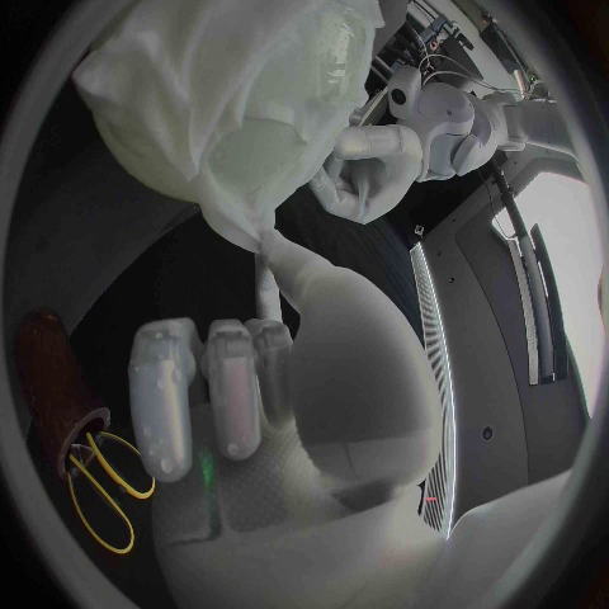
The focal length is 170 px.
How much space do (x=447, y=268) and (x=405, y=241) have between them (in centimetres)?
87.7

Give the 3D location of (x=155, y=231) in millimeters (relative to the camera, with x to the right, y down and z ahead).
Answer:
(-189, -76, 169)

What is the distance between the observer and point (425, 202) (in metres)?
1.967

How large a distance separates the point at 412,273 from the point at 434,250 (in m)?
0.452

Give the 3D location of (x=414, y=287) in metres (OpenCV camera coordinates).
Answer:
(1.363, -0.163, 1.771)

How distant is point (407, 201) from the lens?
6.728ft

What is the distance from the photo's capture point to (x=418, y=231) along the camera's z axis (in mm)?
2170

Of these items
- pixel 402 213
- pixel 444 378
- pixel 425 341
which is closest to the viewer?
pixel 444 378

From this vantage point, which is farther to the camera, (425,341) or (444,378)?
(425,341)

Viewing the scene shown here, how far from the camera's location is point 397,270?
1586 mm

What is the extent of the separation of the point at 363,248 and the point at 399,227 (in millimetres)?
1559

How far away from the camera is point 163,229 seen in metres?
0.180

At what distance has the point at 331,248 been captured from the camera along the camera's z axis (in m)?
0.990

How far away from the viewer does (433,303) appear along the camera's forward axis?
1558 millimetres

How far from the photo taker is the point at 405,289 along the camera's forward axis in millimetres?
1538

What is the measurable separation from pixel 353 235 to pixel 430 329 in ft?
3.714

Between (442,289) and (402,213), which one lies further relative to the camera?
(402,213)

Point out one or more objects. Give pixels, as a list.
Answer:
- mask (259, 229)
